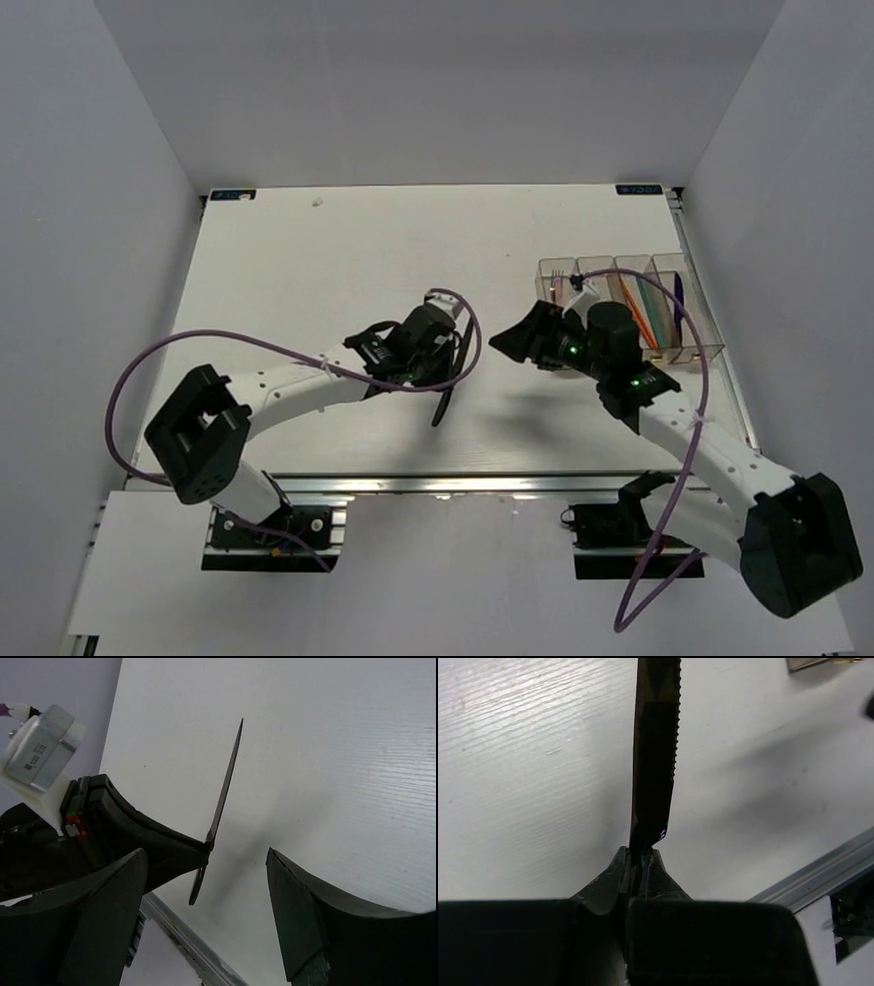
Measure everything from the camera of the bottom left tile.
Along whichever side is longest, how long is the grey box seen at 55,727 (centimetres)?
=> I'd put the grey box seen at 55,727 at 5 cm.
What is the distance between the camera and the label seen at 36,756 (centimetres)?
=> Somewhere near 15 cm.
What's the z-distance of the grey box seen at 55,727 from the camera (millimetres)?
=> It's roughly 146 mm from the lens.
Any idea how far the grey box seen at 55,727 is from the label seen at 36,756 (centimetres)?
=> That's roughly 2 cm.
